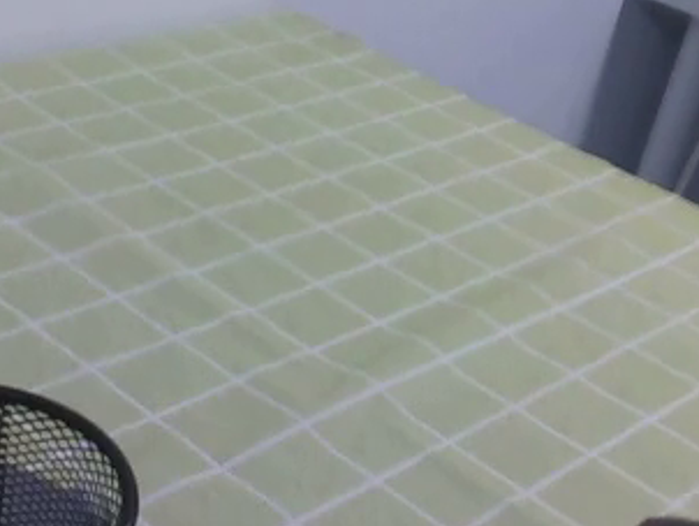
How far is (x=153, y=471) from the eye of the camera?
0.516m

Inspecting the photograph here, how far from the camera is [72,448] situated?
36.6cm

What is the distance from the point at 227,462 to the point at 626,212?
35.0 cm

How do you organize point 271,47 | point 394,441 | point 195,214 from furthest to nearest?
point 271,47, point 195,214, point 394,441

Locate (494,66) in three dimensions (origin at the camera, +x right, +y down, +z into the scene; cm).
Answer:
(12.1, -16.7, 122.4)

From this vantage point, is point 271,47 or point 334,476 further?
point 271,47

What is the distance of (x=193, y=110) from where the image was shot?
809 mm

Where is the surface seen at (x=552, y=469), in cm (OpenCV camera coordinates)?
(8.1, 8.3, 57.1)

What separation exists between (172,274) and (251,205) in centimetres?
9.0

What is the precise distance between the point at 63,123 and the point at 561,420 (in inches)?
12.78

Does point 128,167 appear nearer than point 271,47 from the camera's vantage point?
Yes

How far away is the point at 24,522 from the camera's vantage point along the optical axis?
1.207 feet

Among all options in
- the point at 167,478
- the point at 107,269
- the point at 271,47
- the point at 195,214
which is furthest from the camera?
the point at 271,47

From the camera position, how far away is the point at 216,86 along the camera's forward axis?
0.846 meters

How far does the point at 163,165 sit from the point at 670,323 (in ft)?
0.878

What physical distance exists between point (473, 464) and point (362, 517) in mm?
64

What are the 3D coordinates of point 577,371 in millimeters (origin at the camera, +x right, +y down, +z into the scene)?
(101, 49, 641)

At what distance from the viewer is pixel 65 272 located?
0.627 m

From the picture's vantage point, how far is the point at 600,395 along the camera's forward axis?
0.626 m

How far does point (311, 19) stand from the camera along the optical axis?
0.979m

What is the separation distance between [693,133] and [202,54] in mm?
662

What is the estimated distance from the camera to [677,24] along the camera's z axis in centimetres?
139.4

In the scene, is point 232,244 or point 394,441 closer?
point 394,441
